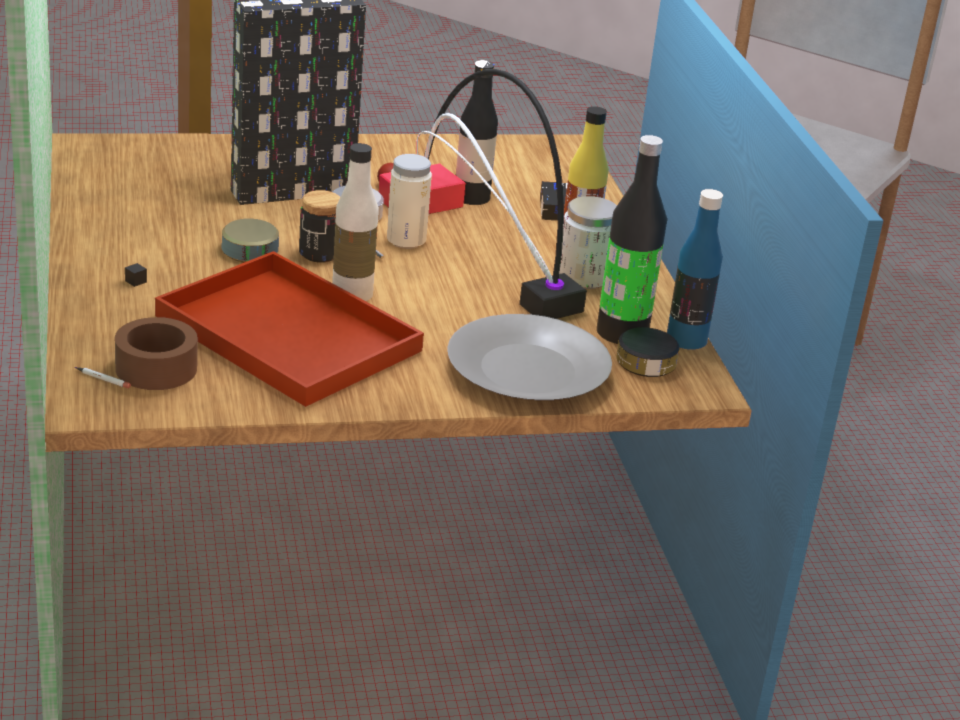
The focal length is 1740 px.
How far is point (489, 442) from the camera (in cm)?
332.5
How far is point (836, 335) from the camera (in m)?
2.33
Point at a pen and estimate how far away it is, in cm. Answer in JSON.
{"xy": [104, 377], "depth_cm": 226.7}
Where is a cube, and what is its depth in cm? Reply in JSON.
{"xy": [135, 274], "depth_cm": 248.1}
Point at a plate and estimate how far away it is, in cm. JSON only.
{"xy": [529, 356], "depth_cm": 241.4}
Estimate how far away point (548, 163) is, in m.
2.98
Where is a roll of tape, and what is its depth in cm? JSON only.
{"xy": [156, 353], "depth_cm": 224.9}
